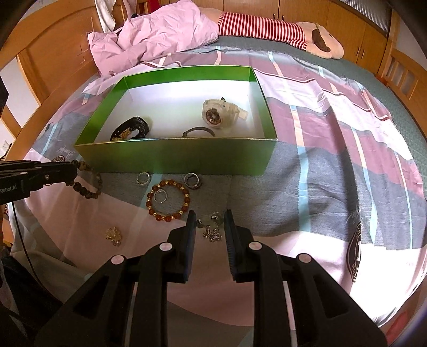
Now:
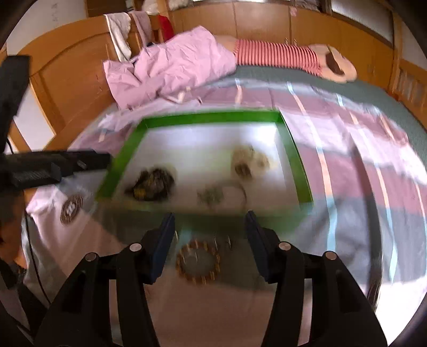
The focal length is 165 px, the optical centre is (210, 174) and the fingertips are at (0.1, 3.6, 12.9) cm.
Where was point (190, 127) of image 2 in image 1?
[168, 85]
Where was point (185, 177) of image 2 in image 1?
[160, 127]
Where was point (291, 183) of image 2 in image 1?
[259, 129]
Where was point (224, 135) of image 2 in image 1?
[199, 91]
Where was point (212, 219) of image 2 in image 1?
[179, 151]
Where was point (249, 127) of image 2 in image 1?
[223, 83]
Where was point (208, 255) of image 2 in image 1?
[177, 193]
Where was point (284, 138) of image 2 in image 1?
[255, 91]
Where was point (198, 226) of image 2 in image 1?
[168, 165]
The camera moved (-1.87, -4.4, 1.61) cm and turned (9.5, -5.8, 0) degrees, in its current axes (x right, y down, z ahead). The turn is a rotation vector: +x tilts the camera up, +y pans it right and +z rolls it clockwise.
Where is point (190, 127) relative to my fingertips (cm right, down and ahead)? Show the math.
Same point in image 1: (168, 85)
Lens distortion: too large to triangulate
Depth ≈ 31.8 cm
Right of the camera ≈ -4.0 cm
Down from the camera ≈ -9.3 cm
Offset = (right, down, depth) - fingertips = (-4.0, -9.3, 31.8) - (0.1, 3.6, 12.9) = (-4.1, -12.9, 18.9) cm
If I closed now, would that point be between the fingertips? no
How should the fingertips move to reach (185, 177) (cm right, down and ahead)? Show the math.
Same point in image 1: (160, 127)
Lens distortion: too large to triangulate
Depth ≈ 28.3 cm
Right of the camera = (x - centre x) × depth / focal length = (185 - 210) × 28.3 / 165 = -4.3 cm
Down from the camera = (y - centre y) × depth / focal length = (177 - 174) × 28.3 / 165 = 0.5 cm
Offset = (right, down, depth) - fingertips = (-4.3, 0.5, 28.3) - (0.1, 3.6, 12.9) = (-4.4, -3.1, 15.4) cm
If I closed now, would that point be between the fingertips? no
